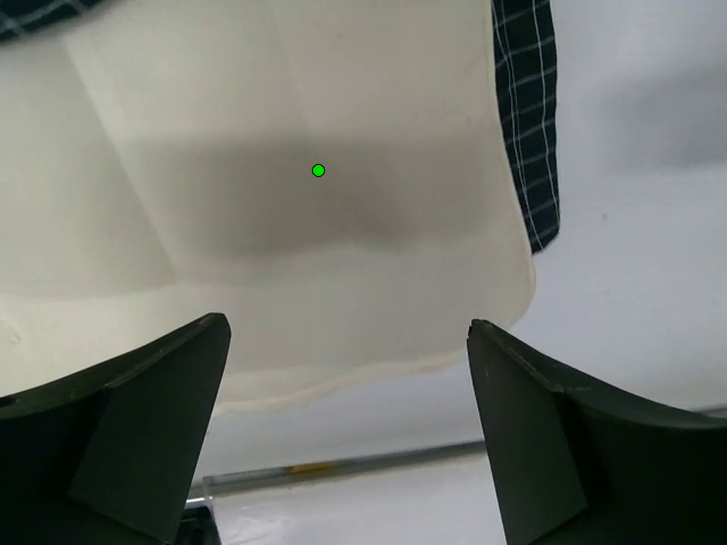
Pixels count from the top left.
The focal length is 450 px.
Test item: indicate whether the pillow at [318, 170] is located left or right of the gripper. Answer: left
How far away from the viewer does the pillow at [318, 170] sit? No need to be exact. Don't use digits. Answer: twenty-four centimetres
